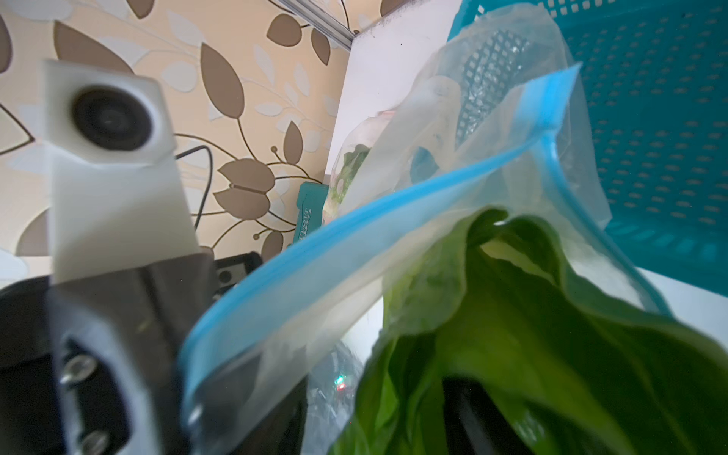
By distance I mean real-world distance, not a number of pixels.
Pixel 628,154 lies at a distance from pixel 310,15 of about 75.4 cm.
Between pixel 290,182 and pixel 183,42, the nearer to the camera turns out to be pixel 183,42.
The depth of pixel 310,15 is 68.3 cm.
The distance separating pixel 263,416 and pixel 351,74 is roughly 75.2 cm.
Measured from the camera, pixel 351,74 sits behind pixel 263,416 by 62.2 cm.
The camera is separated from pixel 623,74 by 25.5 cm.
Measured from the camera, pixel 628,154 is 24.5 cm away.
